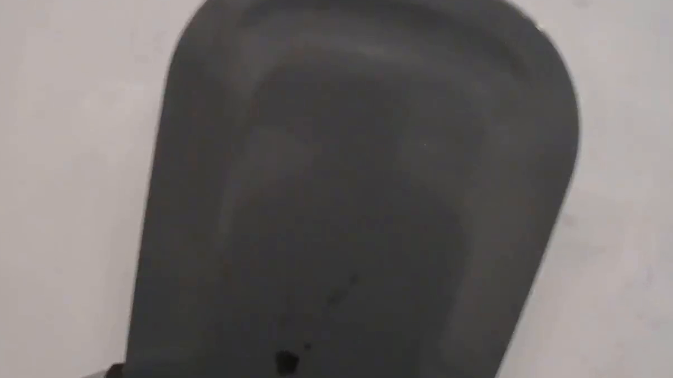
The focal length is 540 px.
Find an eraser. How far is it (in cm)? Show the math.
Location: (332, 283)
Opposite edges: (139, 249), (513, 334)
Apparent size = √((513 − 139)² + (334 − 249)²) = 384 px
True size ≈ 6.5 cm
Distance from the camera = focal length × true size / apparent size = 540 × 6.5 / 384 = 9.1 cm
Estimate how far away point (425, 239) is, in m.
0.08
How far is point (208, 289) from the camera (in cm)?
8.9
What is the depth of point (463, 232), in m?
0.08
